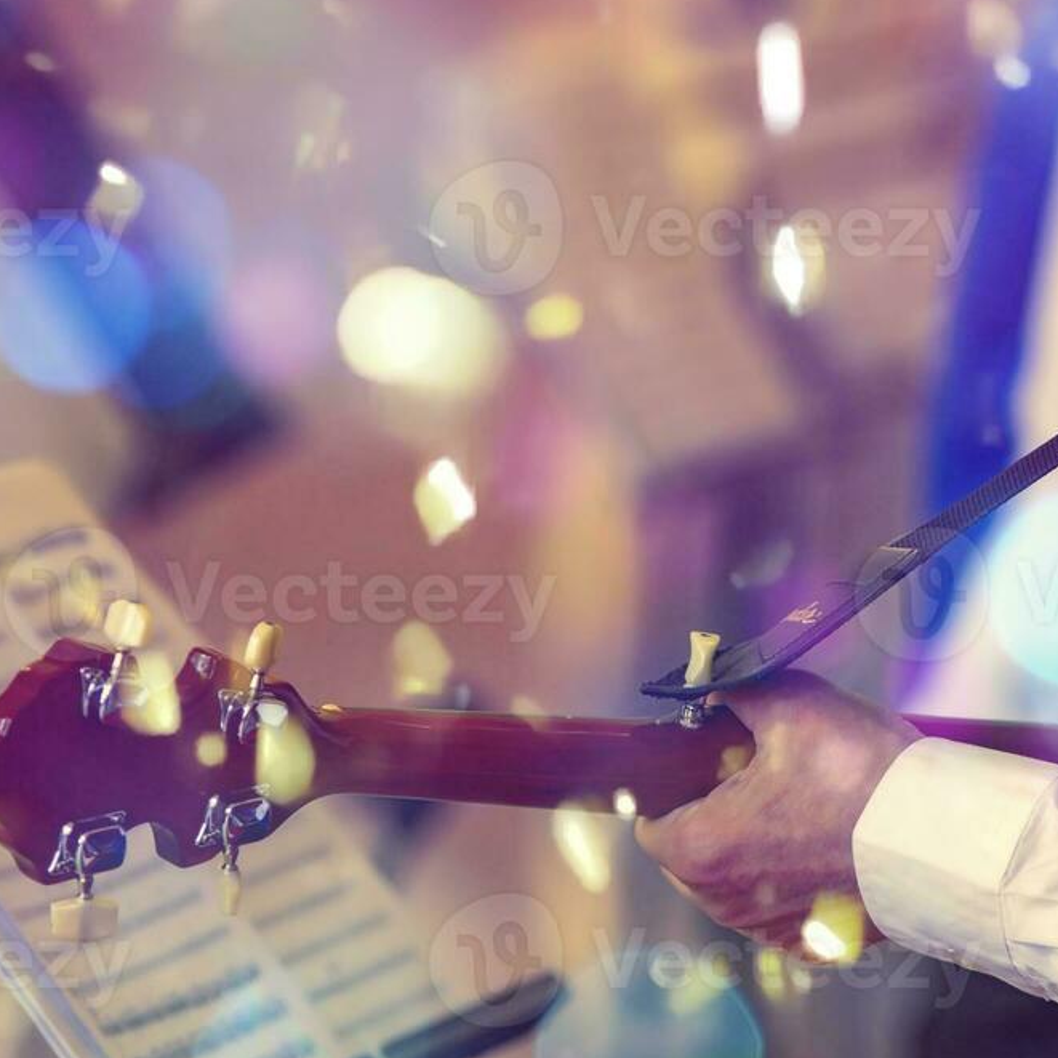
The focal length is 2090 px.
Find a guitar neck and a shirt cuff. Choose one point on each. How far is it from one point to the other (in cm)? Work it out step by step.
Guitar neck: at (721, 746), depth ~ 90.0 cm
Shirt cuff: at (948, 849), depth ~ 84.7 cm
Gap across the image ~ 9.8 cm
Depth gap = 90.0 - 84.7 = 5.3 cm
Total distance = sqrt(gap across the image**2 + depth gap**2) = sqrt(9.8**2 + 5.3**2) = 11.1 cm
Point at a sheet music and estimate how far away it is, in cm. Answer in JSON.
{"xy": [175, 946], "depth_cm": 86.7}
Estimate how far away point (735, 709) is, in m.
0.904
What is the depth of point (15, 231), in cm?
125.2
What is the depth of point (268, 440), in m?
1.274
